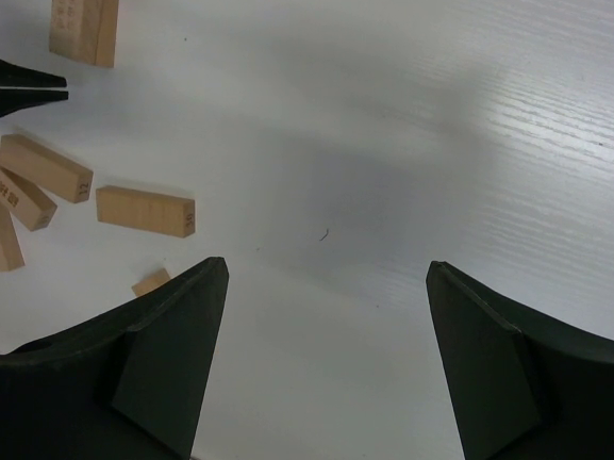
Looking at the image, does the wooden block at 154,212 sit to the right of the end effector? Write 1 for yes and 0 for no.
0
